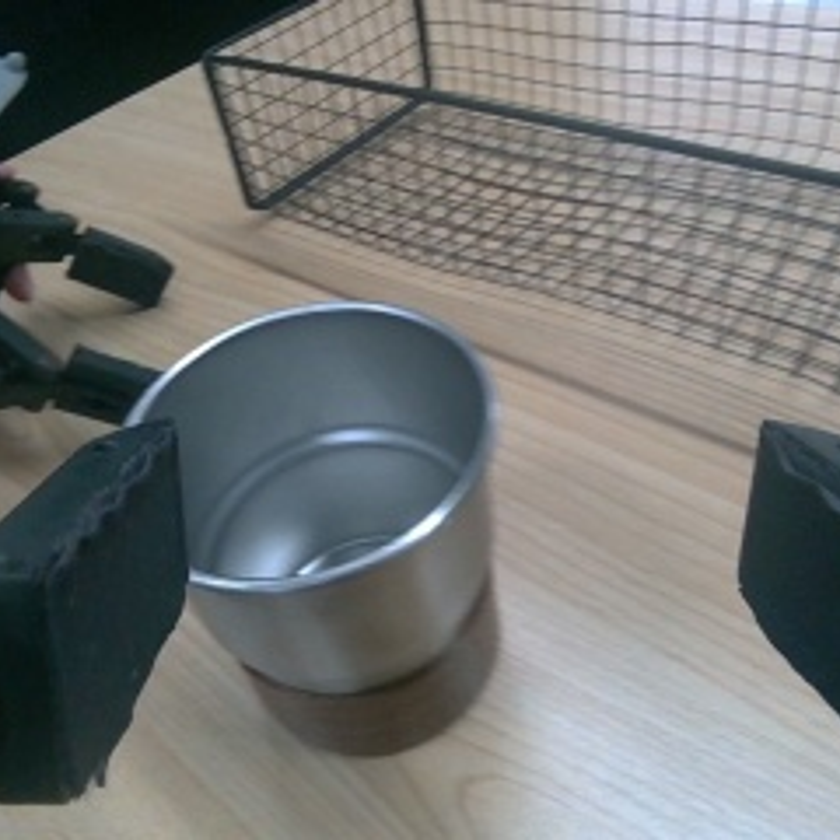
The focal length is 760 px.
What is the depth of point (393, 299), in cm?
31.8
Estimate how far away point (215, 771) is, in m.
0.189
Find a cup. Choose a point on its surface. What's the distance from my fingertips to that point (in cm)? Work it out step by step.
Where the fingertips would meet: pixel (457, 463), depth ≈ 11.2 cm
Cup: pixel (334, 509), depth ≈ 21.1 cm
Forward = object depth − fingertip depth = 21.1 − 11.2 = 9.9 cm
Right of the fingertips ≈ -2.6 cm
Down from the fingertips ≈ 1.8 cm
Distance = √(forward² + right² + down²) = √(9.9² + (-2.6)² + 1.8²) = 10.4 cm
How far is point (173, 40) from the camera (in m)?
1.275
